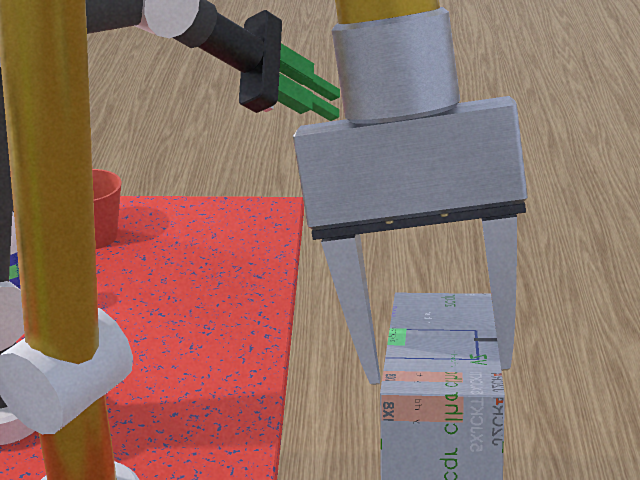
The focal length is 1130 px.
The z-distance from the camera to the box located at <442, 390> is 0.633 meters.
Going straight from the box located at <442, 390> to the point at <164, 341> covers 0.718 meters.
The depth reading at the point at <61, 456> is 0.981 meters.
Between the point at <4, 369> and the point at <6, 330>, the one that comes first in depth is the point at <4, 369>.
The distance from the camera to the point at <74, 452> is 0.978 meters.
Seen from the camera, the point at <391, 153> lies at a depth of 0.684 meters.
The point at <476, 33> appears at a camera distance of 4.722 meters.
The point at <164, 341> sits 1.306 meters from the camera.
